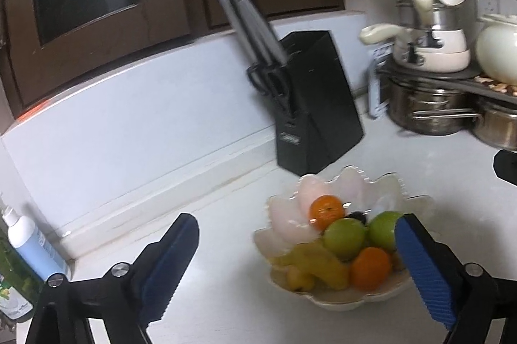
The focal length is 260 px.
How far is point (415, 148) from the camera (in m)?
0.472
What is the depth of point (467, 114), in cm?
43.3
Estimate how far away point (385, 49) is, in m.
0.538
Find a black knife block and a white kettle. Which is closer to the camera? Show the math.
Black knife block: pixel (324, 126), depth ≈ 42.3 cm
White kettle: pixel (509, 46), depth ≈ 32.7 cm
Depths: 32.7 < 42.3
Answer: white kettle
